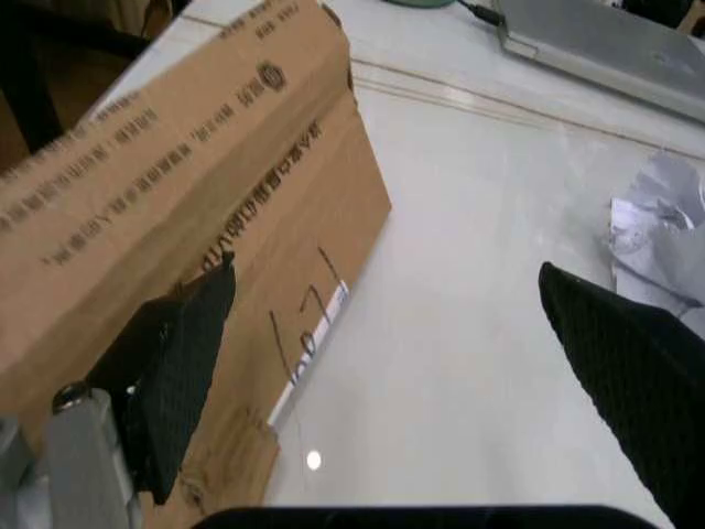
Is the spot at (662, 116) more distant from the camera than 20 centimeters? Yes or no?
Yes.
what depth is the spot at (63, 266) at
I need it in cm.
Approx. 9.7 centimeters.
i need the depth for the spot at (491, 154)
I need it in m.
Approx. 0.298 meters.
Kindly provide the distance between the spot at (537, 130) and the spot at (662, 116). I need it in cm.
Approx. 19.2 centimeters.
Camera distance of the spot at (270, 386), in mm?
Approx. 146 millimeters.
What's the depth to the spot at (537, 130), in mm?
Approx. 333 millimeters.
